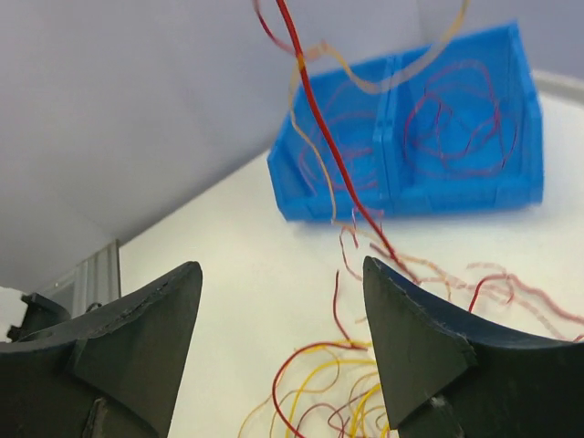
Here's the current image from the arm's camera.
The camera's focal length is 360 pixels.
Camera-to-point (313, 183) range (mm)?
About 555 mm
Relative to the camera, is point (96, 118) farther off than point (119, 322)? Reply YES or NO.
YES
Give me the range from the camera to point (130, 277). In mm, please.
About 611 mm
